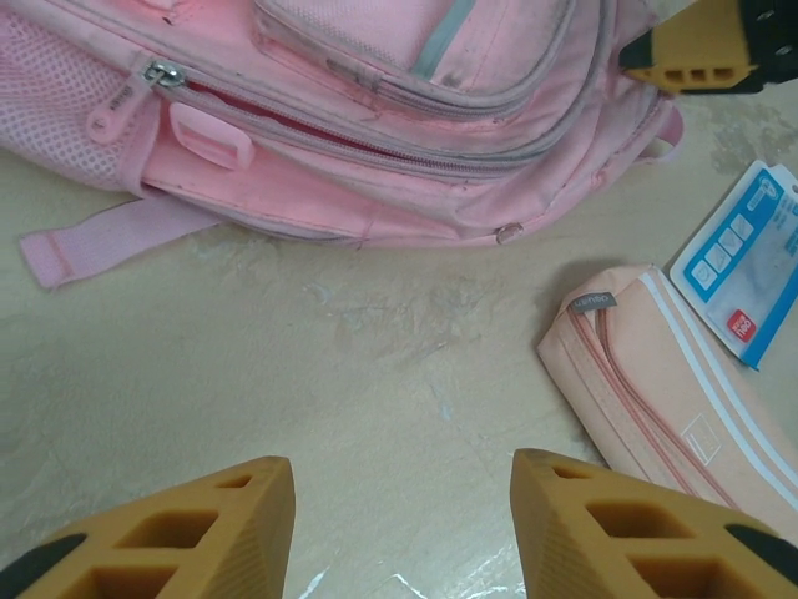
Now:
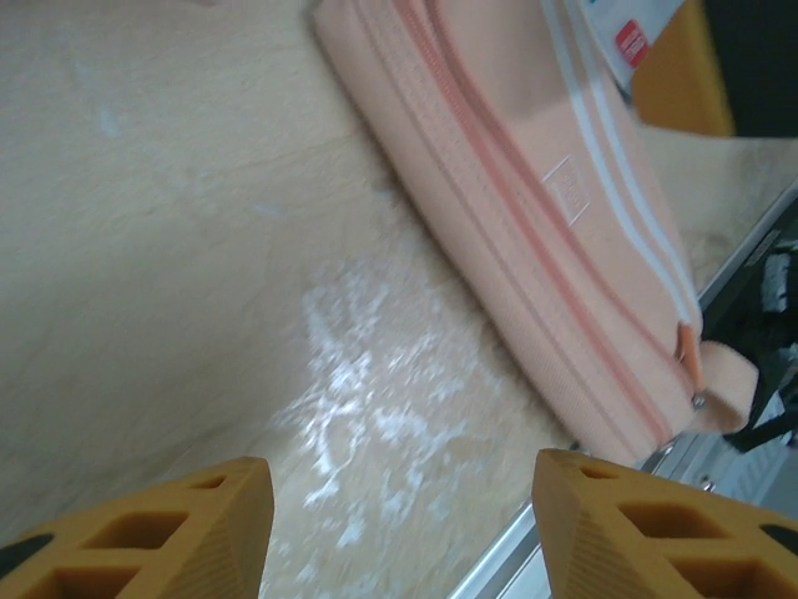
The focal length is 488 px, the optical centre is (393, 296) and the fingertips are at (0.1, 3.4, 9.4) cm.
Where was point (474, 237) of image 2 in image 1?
[638, 474]
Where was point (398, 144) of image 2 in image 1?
[588, 416]
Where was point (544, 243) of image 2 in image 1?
[687, 480]
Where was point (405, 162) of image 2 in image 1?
[592, 427]
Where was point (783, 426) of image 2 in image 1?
out of view
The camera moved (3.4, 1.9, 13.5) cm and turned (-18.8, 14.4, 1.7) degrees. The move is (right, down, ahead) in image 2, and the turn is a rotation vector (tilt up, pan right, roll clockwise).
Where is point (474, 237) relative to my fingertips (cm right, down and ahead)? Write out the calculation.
Same point in image 1: (638, 474)
Lens distortion: small
Without the rotation = (638, 474) rotated by (18.8, -14.4, -1.7) degrees = (492, 294)
Disparity in y = 294 - 237 = 57 px
Pixels from centre = 294 - 296 = -2 px
Depth = (focal length · move down - pixels from centre · move ahead) / disparity = (488 · 1.9 - (-2) · 13.5) / 57 = (927.2 - (-27)) / 57 = 954.2 / 57 = 16.7 cm
Right of the camera = (x - centre x) · depth / focal length = (474 - 393) · 16.7 / 488 = 2.8 cm
Down from the camera = (y - centre y) · depth / focal length = (237 - 296) · 16.7 / 488 = -2.0 cm
Offset = (right, down, depth) - fingertips = (2.8, -2.0, 16.7) - (0.1, 3.4, 9.4) = (2.7, -5.4, 7.3) cm
If I closed now, would that point be between the fingertips? no
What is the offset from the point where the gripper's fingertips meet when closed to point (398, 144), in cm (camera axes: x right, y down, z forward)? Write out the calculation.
Same point in image 1: (588, 416)
Lens distortion: small
Without the rotation = (588, 416) rotated by (18.8, -14.4, -1.7) degrees = (453, 247)
Disparity in y = 247 - 144 = 103 px
Pixels from centre = 247 - 296 = -49 px
Depth = (focal length · move down - pixels from centre · move ahead) / disparity = (488 · 1.9 - (-49) · 13.5) / 103 = (927.2 - (-661.5)) / 103 = 1588.7 / 103 = 15.4 cm
Right of the camera = (x - centre x) · depth / focal length = (398 - 393) · 15.4 / 488 = 0.2 cm
Down from the camera = (y - centre y) · depth / focal length = (144 - 296) · 15.4 / 488 = -4.8 cm
Offset = (right, down, depth) - fingertips = (0.2, -4.8, 15.4) - (0.1, 3.4, 9.4) = (0.1, -8.2, 6.0) cm
If I closed now, would that point be between the fingertips? no
